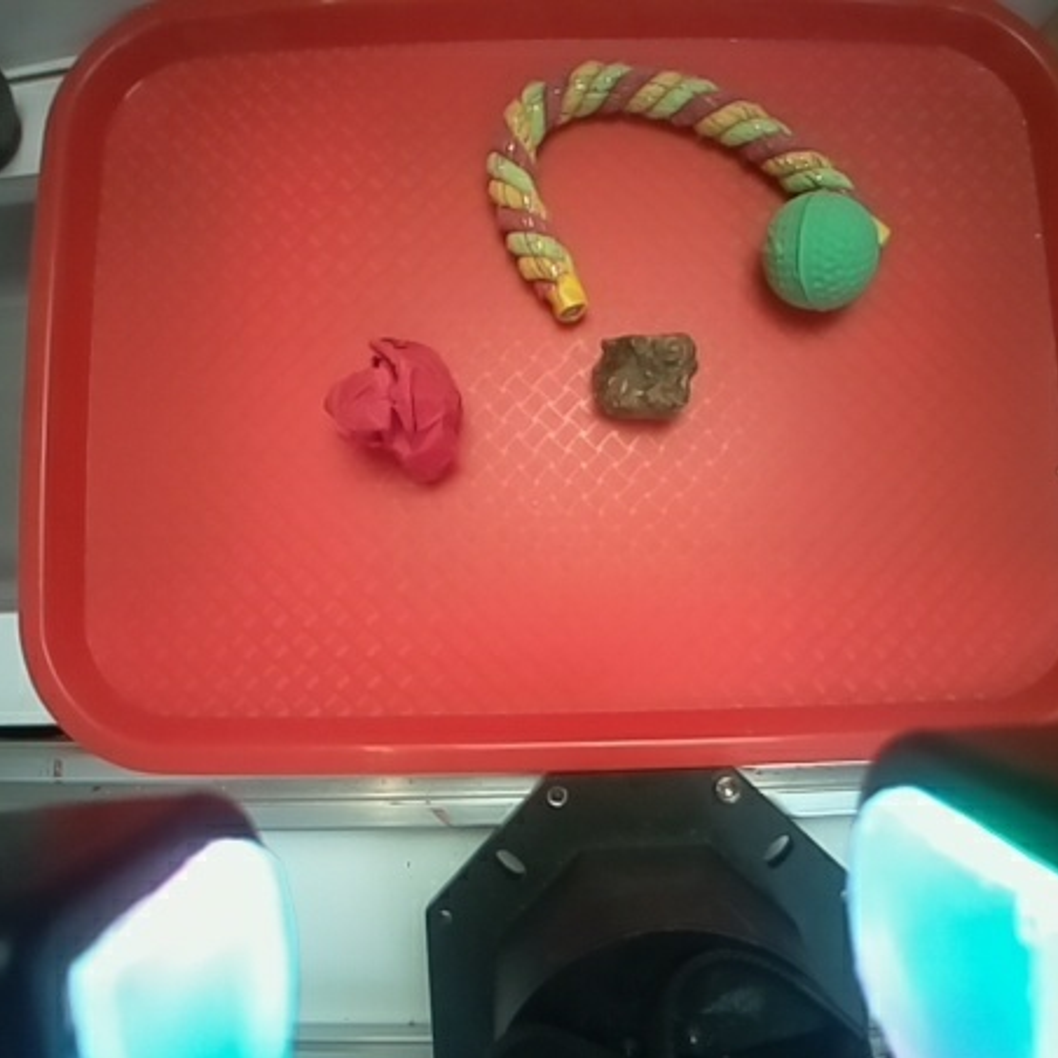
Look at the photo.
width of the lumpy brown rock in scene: 0.036 m
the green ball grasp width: 0.040 m
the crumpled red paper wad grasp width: 0.040 m
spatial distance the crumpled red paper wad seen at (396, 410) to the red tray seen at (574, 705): 0.121 m
